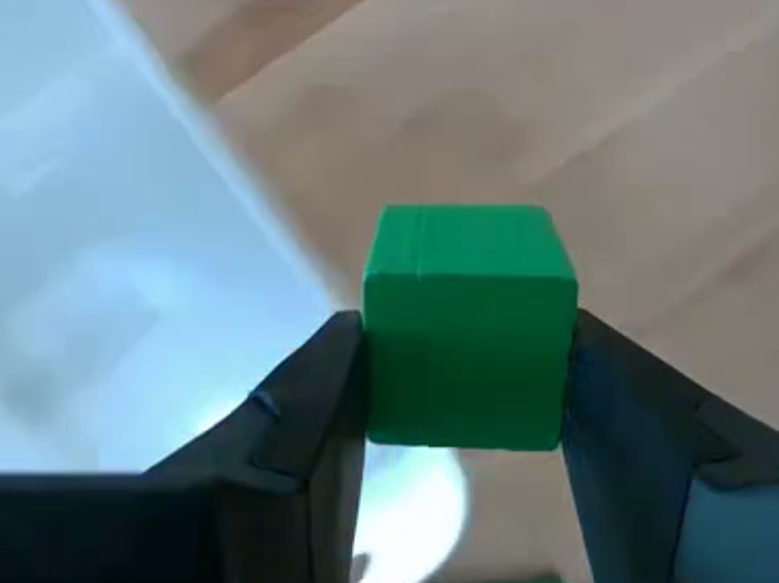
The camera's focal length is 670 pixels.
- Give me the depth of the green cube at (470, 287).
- 9.1 cm
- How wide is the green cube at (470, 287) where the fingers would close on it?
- 2.9 cm
